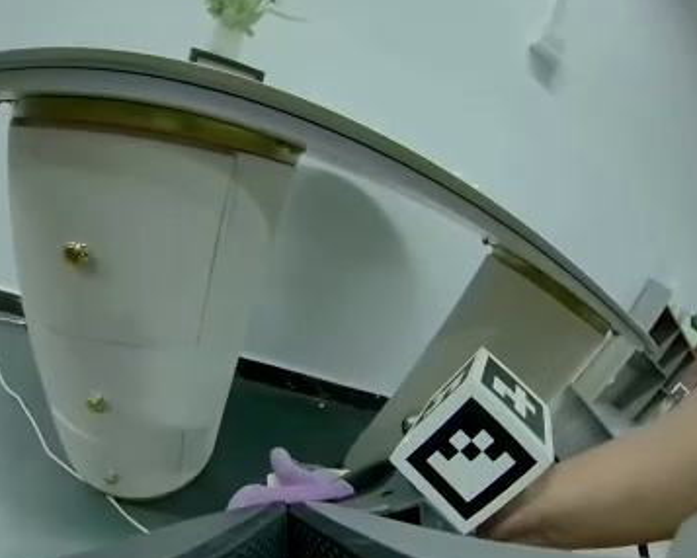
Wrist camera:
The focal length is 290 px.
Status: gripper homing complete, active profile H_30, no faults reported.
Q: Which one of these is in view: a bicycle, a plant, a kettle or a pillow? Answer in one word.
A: Plant
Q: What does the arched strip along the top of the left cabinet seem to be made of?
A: It seems to be made of gold-coloured metal.
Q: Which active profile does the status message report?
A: The active profile is H_30.
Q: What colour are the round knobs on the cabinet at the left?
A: The knobs are gold.
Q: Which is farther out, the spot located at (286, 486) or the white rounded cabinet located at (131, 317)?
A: the white rounded cabinet
